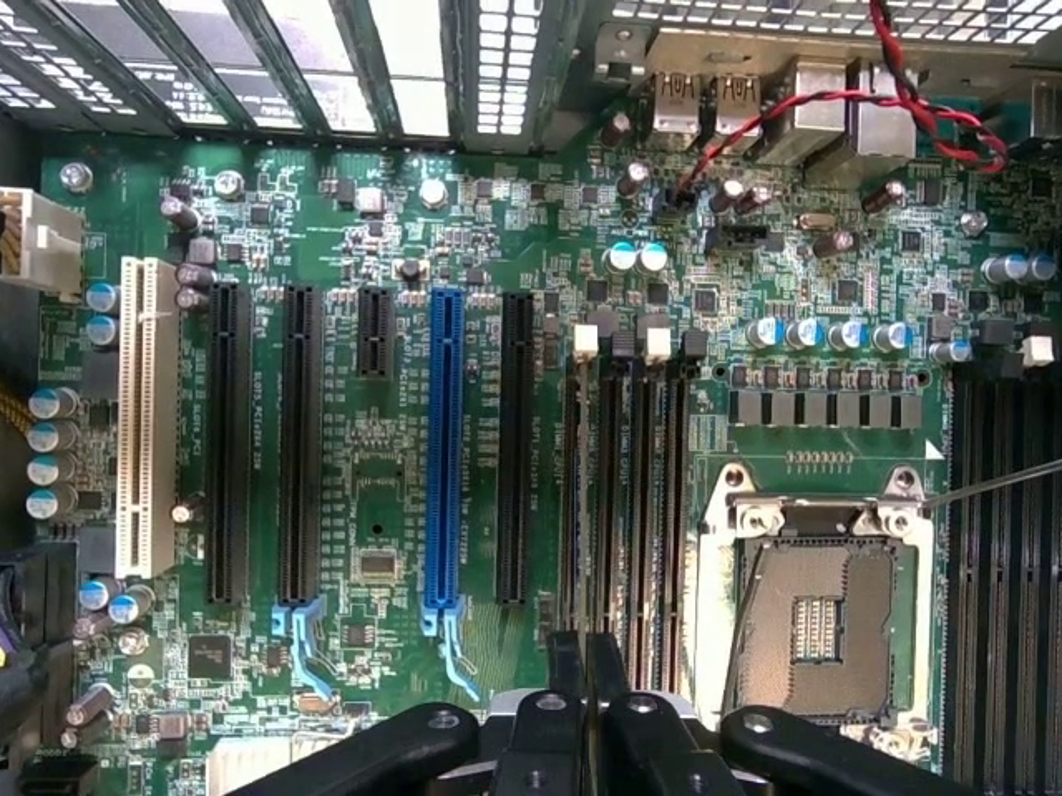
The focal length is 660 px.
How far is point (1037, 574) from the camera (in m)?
0.207
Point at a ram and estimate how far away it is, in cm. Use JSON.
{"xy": [579, 498], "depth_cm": 19.4}
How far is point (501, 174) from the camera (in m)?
0.194
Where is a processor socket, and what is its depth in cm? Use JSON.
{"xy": [822, 621], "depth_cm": 20.1}
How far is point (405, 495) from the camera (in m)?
0.192
